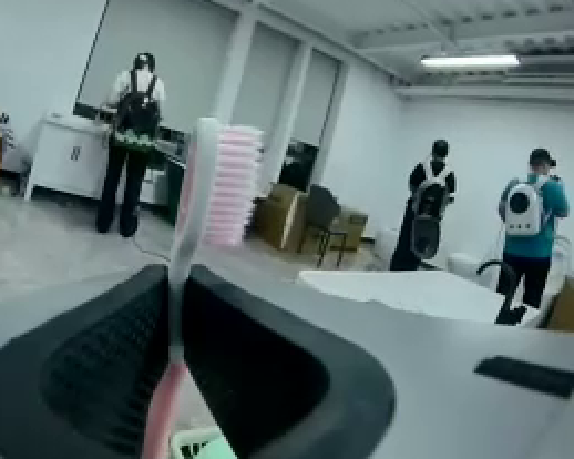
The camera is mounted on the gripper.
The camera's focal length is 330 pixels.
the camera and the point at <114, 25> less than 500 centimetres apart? yes
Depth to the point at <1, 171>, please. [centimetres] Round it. roughly 242 centimetres
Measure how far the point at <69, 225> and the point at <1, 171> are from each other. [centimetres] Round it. roughly 113 centimetres
